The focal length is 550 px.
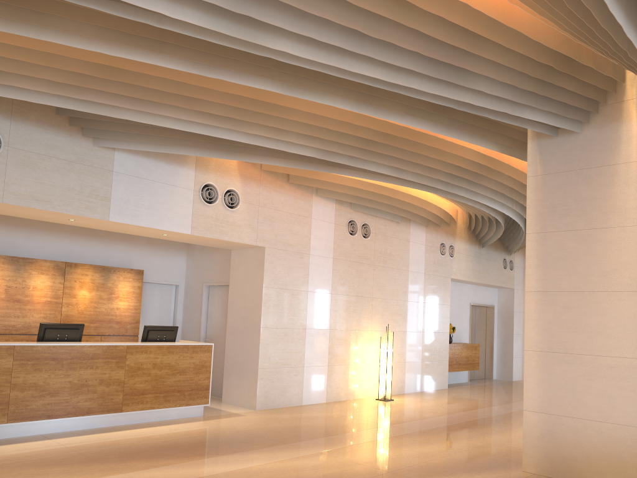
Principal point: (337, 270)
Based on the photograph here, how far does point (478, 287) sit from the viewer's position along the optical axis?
1521 centimetres

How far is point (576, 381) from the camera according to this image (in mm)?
5471

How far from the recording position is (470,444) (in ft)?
22.8

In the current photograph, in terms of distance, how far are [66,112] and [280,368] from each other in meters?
4.89

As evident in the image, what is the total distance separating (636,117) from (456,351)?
866 cm

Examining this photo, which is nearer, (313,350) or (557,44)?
(557,44)

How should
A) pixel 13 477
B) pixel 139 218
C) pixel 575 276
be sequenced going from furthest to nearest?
pixel 139 218
pixel 575 276
pixel 13 477

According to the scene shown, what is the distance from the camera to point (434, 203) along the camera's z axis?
36.9 feet

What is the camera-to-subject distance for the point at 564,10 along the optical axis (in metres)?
4.01

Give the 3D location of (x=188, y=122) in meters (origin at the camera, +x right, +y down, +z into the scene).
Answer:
(-1.67, -1.66, 6.18)

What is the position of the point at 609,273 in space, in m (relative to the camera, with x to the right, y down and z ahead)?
(2.64, 0.03, 5.36)

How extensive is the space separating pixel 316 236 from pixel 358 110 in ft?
15.0

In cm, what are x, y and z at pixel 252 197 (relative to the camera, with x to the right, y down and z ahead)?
(-135, -116, 876)

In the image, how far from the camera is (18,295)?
325 inches

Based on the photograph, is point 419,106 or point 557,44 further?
point 419,106

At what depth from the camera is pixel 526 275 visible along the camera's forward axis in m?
5.92

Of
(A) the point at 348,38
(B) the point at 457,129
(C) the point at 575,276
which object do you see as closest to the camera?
(A) the point at 348,38

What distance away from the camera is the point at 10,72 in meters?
5.32

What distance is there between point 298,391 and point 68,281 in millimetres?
4136

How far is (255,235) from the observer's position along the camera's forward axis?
878cm

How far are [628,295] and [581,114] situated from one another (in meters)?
1.87

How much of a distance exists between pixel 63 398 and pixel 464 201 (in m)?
6.48
